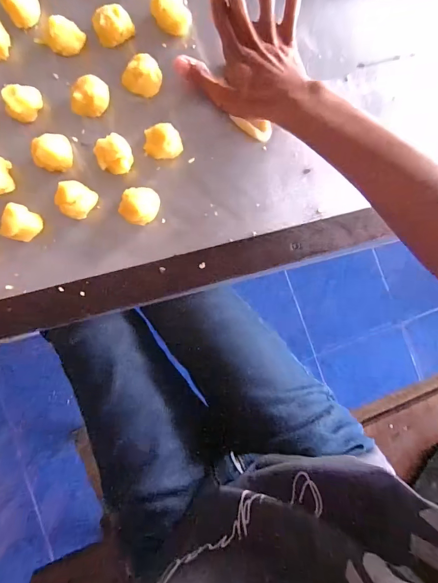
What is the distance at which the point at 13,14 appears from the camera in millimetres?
314

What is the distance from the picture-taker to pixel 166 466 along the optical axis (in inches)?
17.00

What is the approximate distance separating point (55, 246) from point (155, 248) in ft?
0.312

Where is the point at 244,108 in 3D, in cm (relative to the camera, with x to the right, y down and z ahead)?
(2.5, -18.1, 33.3)

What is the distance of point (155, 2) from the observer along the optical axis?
1.053ft

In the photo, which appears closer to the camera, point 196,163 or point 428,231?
point 428,231

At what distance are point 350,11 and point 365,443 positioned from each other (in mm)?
516

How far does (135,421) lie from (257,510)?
0.595 feet

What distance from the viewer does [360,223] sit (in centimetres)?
34.9

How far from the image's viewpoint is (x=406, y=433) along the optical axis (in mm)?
626

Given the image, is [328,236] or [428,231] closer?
[428,231]

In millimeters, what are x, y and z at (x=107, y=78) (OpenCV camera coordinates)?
(-114, -216, 340)

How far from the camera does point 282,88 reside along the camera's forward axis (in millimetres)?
313

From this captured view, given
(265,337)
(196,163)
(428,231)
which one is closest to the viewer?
(428,231)

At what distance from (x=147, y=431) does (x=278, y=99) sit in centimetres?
39.7

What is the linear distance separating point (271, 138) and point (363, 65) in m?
0.131

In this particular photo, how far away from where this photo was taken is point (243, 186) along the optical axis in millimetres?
352

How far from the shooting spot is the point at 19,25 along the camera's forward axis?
0.322 metres

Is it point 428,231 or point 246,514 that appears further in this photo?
point 246,514

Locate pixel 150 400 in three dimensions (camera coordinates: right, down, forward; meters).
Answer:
(-0.086, 0.136, 0.443)

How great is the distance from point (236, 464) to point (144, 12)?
512mm

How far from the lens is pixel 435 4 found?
381 mm

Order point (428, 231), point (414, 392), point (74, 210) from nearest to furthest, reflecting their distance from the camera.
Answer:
point (428, 231) < point (74, 210) < point (414, 392)
